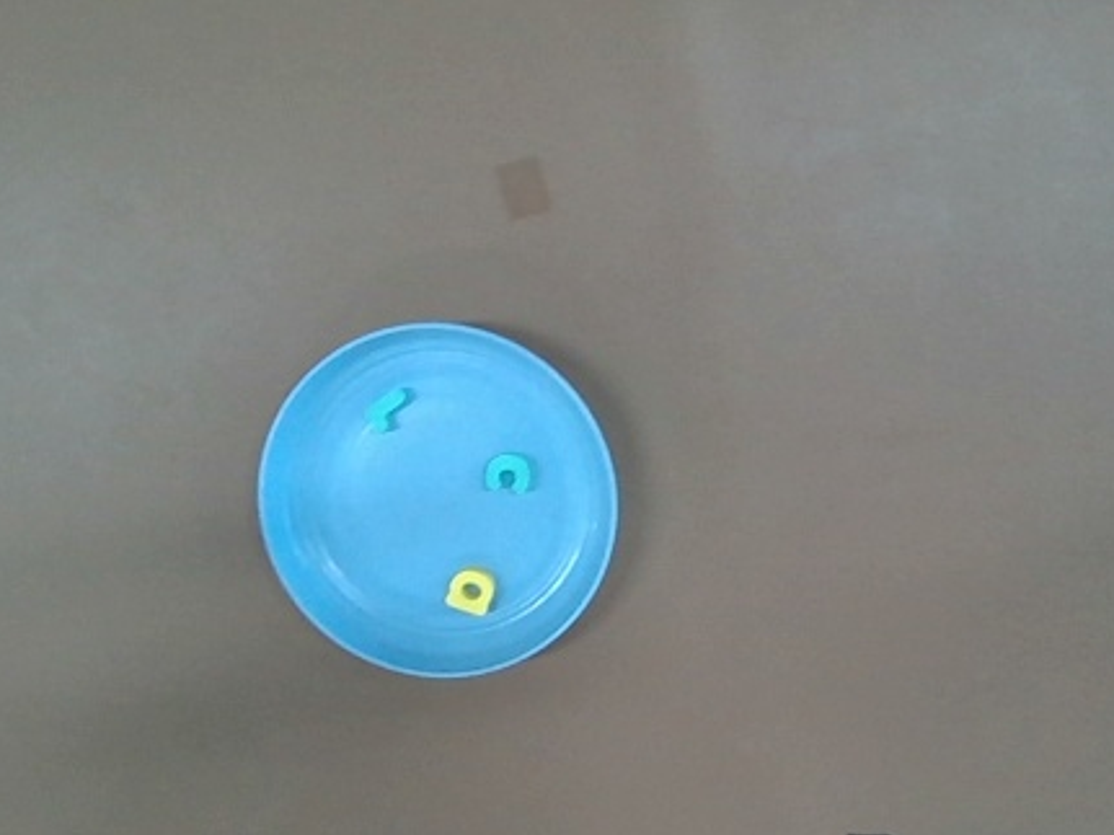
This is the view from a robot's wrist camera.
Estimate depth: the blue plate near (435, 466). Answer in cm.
approximately 56.4 cm
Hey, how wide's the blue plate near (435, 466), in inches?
approximately 7.8 in
